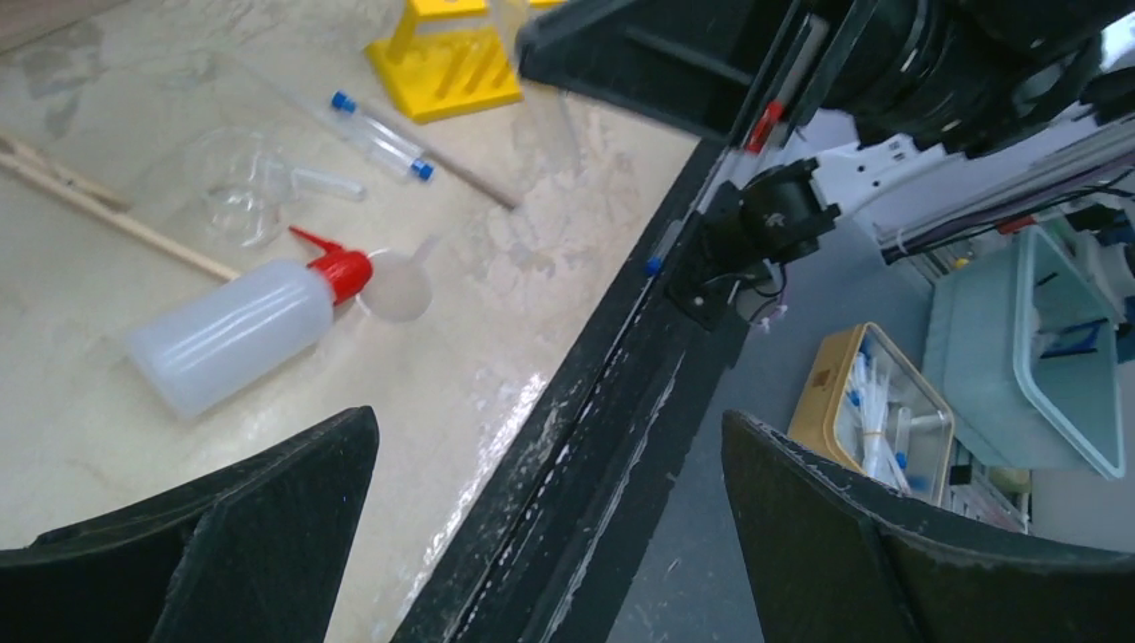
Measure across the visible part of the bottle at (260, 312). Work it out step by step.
Real size ≈ 14.4 cm
Opposite edges: (152, 383), (355, 251)
Size in pixels = √((355 - 152)² + (383 - 251)²) = 242 px
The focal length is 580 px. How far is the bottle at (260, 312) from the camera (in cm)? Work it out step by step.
Distance = focal length × real size / size in pixels = 580 × 14.4 / 242 = 34.5 cm
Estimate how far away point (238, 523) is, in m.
0.087
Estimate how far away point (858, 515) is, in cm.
7.9
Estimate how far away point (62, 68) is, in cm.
37.3
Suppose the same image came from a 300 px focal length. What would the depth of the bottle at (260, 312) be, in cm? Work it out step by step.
Distance = focal length × real size / size in pixels = 300 × 14.4 / 242 = 17.9 cm
